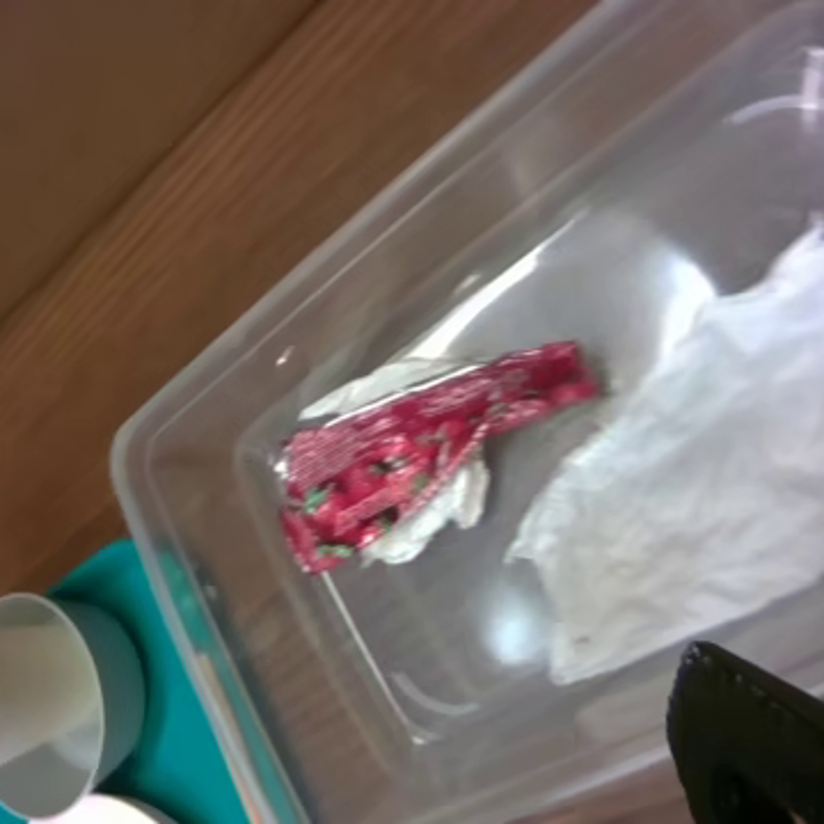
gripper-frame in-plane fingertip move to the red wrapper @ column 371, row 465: Right: 0.02 m, down: 0.08 m.
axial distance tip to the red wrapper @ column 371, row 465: 0.20 m.
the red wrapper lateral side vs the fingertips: Right.
